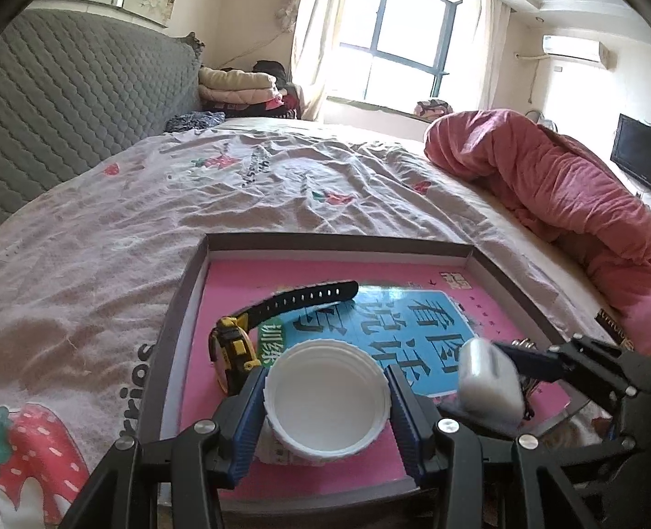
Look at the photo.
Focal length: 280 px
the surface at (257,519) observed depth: 0.087 metres.
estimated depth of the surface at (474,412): 0.103 metres.
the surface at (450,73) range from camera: 2.707 metres.
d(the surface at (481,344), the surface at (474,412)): 0.044 metres.
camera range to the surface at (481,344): 0.136 metres.
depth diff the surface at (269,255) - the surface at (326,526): 0.177 metres.
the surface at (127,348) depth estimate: 0.157 metres.
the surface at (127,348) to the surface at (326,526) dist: 0.170 metres.
